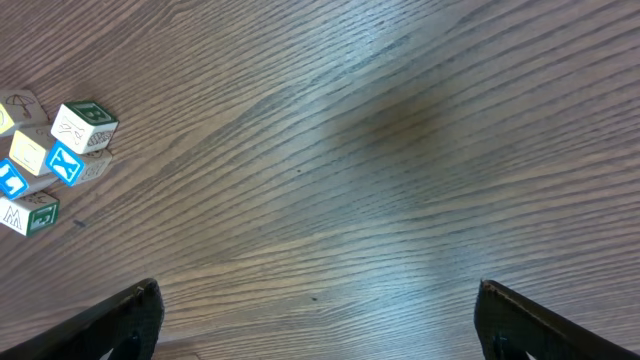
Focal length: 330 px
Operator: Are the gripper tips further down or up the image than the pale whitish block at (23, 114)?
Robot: Down
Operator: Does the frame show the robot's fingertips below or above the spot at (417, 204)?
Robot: Below
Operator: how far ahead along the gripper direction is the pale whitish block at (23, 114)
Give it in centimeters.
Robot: About 19.7 cm
